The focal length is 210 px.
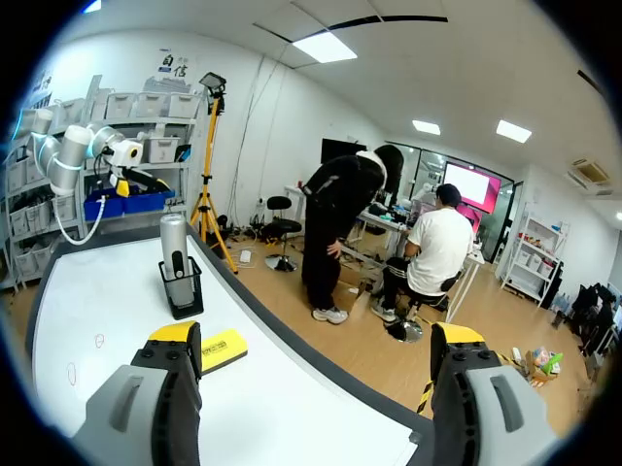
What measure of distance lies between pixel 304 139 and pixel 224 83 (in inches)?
81.84

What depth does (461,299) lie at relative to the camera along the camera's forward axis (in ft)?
4.535

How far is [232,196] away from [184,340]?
2.863m

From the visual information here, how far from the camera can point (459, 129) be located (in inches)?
122.07

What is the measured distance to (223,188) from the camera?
2.478 meters

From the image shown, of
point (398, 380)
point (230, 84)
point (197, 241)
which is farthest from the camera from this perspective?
point (230, 84)

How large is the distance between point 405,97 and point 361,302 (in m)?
3.435

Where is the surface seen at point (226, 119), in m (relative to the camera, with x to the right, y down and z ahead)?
(-1.153, -1.522, 2.151)

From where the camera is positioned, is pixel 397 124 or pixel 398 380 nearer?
pixel 398 380

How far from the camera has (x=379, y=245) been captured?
3691 mm

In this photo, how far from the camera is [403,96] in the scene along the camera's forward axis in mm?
2749

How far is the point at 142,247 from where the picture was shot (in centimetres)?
49.7

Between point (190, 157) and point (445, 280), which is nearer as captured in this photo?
point (445, 280)

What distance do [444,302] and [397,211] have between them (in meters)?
1.180

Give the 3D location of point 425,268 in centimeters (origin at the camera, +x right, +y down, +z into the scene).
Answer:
(69.6, 19.7, 117.0)

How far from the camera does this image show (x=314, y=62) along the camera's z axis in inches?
89.48

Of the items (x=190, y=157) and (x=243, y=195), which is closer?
(x=190, y=157)

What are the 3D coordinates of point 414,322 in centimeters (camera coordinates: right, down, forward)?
(87.9, 76.2, 157.1)

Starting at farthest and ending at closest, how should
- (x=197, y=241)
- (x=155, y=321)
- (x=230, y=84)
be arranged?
(x=230, y=84) > (x=197, y=241) > (x=155, y=321)

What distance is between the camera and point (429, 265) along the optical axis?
1.154 metres

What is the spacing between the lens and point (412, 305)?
1.508 metres

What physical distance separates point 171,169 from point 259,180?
4.368 ft

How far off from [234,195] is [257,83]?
1.690m
